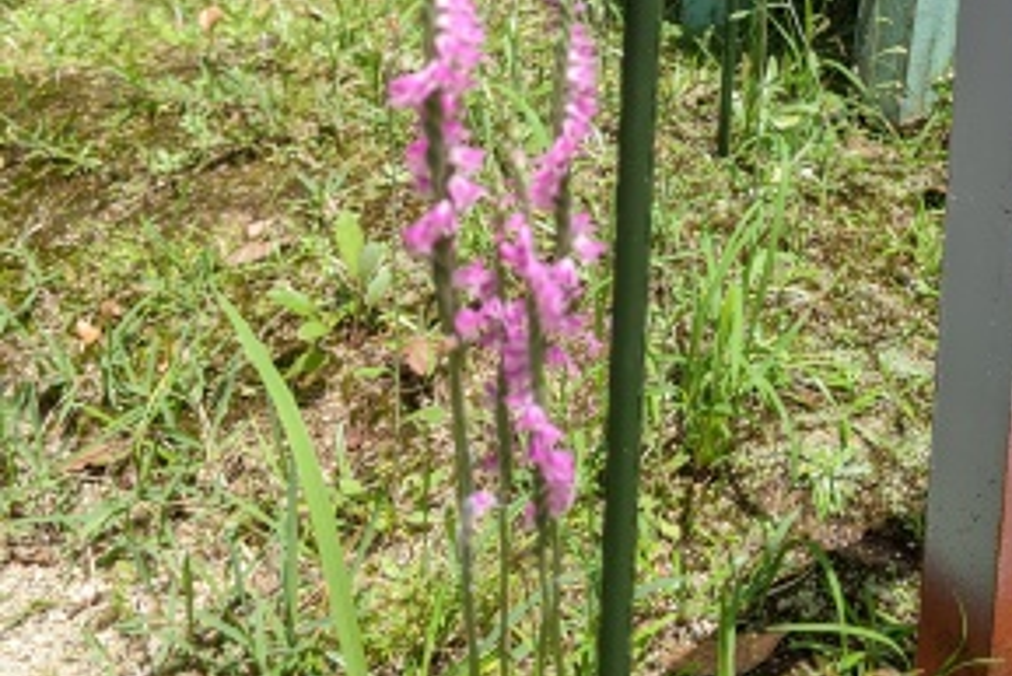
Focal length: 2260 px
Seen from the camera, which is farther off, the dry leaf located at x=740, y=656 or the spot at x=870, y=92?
Comparing the dry leaf located at x=740, y=656 with the spot at x=870, y=92, the object at greater depth is the spot at x=870, y=92.
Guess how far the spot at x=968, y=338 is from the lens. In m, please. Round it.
The depth of the spot at x=968, y=338 is 1.05 m.
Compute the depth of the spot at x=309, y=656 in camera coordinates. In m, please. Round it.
Along the camera's viewing axis, the spot at x=309, y=656 is 1.10 m out.
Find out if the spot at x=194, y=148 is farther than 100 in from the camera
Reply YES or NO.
NO
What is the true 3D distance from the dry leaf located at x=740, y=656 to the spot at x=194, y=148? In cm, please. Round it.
Between the dry leaf located at x=740, y=656 and the spot at x=194, y=148, the distance is 59 cm.
